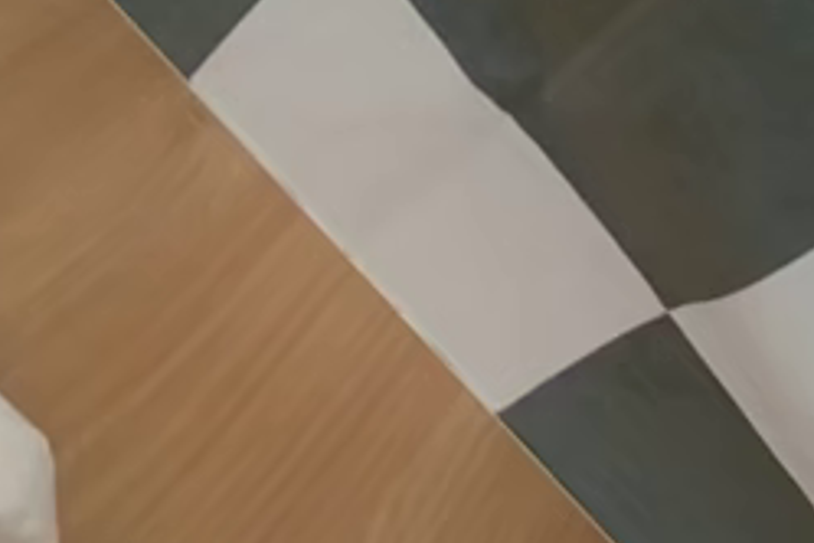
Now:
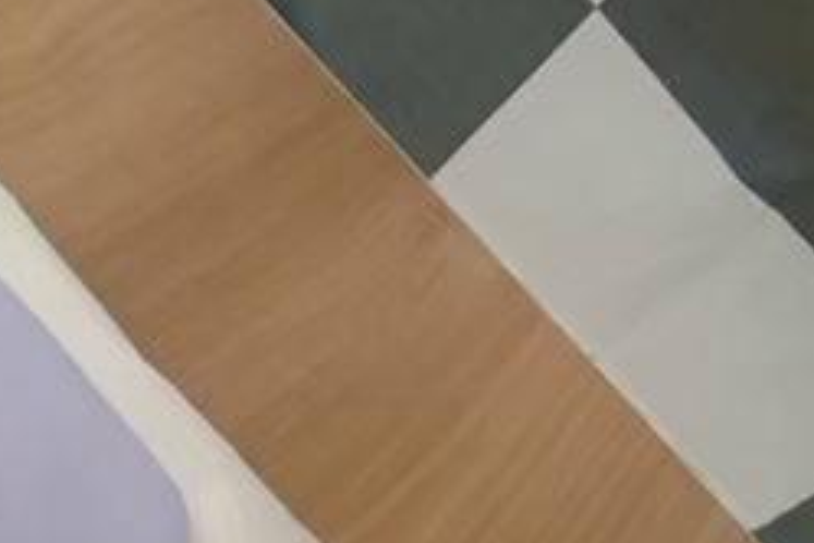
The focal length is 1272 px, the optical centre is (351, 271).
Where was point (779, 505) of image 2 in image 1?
[519, 388]
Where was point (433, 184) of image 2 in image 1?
[191, 85]
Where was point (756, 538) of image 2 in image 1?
[499, 418]
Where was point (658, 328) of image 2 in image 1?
[406, 223]
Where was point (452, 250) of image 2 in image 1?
[209, 149]
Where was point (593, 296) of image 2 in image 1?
[345, 193]
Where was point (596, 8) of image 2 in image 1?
out of view
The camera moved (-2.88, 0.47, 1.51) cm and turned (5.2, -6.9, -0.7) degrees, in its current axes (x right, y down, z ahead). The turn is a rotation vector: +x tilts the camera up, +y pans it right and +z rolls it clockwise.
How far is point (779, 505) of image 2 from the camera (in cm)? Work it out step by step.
In image 1: (519, 388)
Lens distortion: small
With the camera's turn undone = (519, 388) rotated by (-5.2, 6.9, 0.7) degrees = (679, 513)
Disparity in x = 679 - 779 = -100 px
Pixels from centre = 679 - 351 = 328 px
Depth = (focal length * move right - pixels from centre * move ahead) / disparity = (1272 * (-2.88) - 328 * 1.51) / (-100) = (-3663.36 - 495.28) / (-100) = -4158.64 / (-100) = 41.6 cm
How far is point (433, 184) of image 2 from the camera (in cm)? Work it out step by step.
In image 1: (191, 85)
Lens distortion: small
With the camera's turn undone = (191, 85) rotated by (-5.2, 6.9, 0.7) degrees = (347, 202)
Disparity in x = 347 - 433 = -86 px
Pixels from centre = 347 - 351 = -4 px
Depth = (focal length * move right - pixels from centre * move ahead) / disparity = (1272 * (-2.88) - (-4) * 1.51) / (-86) = (-3663.36 - (-6.04)) / (-86) = -3657.32 / (-86) = 42.5 cm
